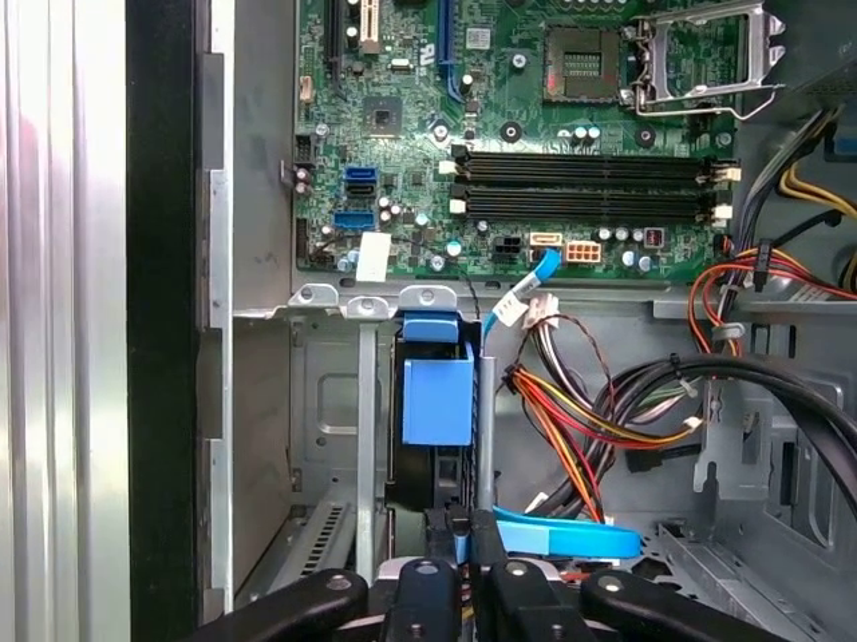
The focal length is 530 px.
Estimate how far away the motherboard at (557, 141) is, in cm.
29.5
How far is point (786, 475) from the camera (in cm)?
30.8
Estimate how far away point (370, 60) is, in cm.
29.3
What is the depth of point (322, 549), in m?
0.25
